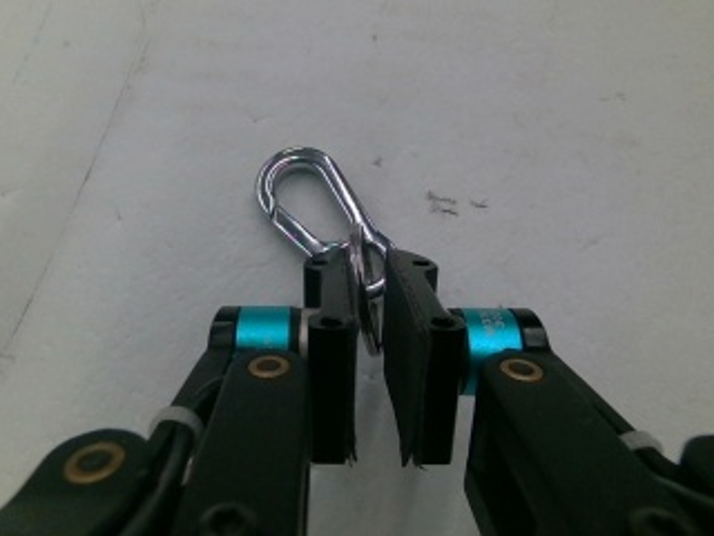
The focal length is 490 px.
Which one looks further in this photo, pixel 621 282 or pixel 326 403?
pixel 621 282

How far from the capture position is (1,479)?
0.11 m

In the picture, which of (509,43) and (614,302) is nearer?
(614,302)

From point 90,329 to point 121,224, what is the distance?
0.03 m

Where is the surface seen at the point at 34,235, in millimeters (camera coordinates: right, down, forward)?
(-90, -9, 129)

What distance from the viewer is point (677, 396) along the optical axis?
4.64 inches

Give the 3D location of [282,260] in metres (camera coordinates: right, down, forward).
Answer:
(-0.020, -0.002, 0.127)

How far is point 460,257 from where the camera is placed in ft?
0.42

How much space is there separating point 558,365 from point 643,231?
73 millimetres

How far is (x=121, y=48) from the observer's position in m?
0.15

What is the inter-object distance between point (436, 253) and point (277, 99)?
0.07 metres

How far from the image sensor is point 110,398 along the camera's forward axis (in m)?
0.12

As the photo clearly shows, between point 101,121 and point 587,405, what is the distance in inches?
5.64

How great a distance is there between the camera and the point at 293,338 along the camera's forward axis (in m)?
0.08

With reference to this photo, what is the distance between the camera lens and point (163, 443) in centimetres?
5.9

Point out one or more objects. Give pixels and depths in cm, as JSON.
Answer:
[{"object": "shiny silver carabiner", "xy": [309, 202], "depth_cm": 13.2}]

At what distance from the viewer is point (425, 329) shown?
76mm
